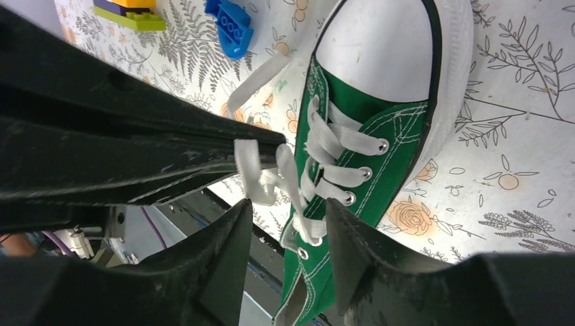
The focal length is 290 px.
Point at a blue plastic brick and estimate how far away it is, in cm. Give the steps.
Location: (232, 17)
Edge pixels: (218, 31), (249, 17)
Span in the image = √((249 − 218)² + (31 − 17)²) = 34 px
Real span ≈ 2.7 cm
Distance = focal length × real span / span in the image = 290 × 2.7 / 34 = 23.0 cm
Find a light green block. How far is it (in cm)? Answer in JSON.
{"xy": [146, 22], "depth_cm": 29.9}
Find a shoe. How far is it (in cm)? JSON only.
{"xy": [382, 101], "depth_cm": 14.4}
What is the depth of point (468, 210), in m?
0.18
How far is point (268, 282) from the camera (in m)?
0.37
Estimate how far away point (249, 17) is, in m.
0.23
